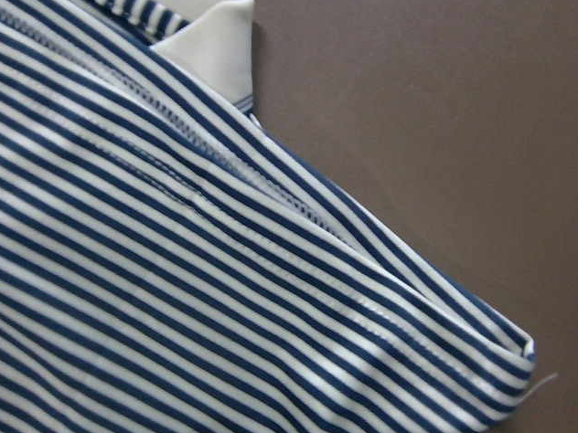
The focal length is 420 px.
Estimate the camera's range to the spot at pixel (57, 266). 14.6 cm
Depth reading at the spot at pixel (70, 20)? 15.3 cm
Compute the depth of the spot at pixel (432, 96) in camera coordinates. 16.6 cm
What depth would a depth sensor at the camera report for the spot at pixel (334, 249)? 15.1 cm
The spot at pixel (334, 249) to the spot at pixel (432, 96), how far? 7.3 cm
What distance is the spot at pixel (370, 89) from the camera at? 16.4 cm
